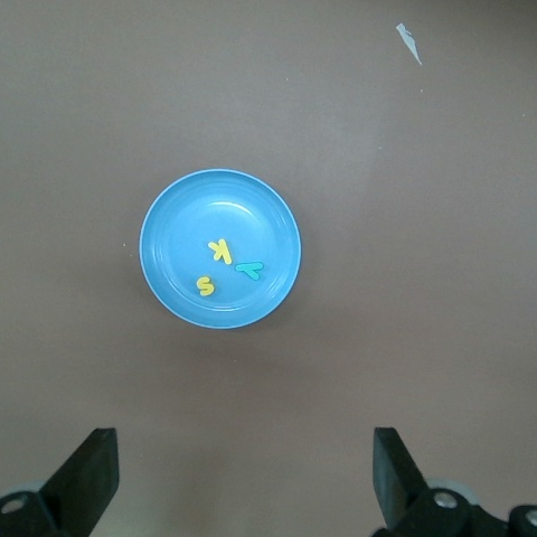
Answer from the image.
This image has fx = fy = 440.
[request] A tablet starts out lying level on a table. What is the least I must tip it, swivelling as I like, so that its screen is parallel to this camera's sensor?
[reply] approx. 9 degrees
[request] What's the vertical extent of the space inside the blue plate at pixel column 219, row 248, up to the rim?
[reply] approx. 2 centimetres
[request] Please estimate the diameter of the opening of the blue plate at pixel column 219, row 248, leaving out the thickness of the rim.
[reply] approx. 19 centimetres
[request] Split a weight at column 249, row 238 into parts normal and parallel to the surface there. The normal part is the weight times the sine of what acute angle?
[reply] approx. 90 degrees
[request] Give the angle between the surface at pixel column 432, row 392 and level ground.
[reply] approx. 0 degrees
